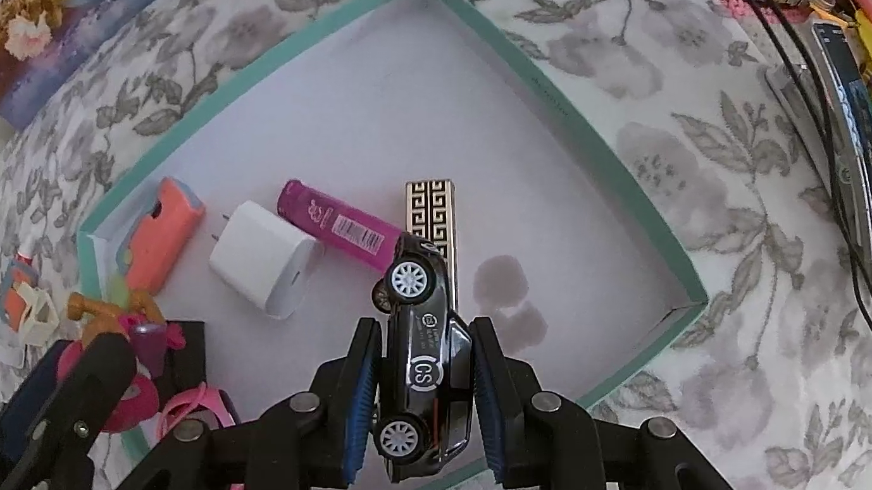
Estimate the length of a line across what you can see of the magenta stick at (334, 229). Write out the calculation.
Actual size ≈ 2.0 cm
Endpoints: (327, 245), (347, 204)
Size in pixels = √((347 - 327)² + (245 - 204)²) = 46 px
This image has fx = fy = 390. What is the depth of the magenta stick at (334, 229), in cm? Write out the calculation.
Depth = focal length · actual size / size in pixels = 390 · 2.0 / 46 = 17.0 cm
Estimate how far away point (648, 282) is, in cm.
15.3
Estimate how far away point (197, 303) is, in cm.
19.2
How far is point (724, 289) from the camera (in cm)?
14.7
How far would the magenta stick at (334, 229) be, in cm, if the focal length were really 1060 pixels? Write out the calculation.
Depth = focal length · actual size / size in pixels = 1060 · 2.0 / 46 = 46.1 cm
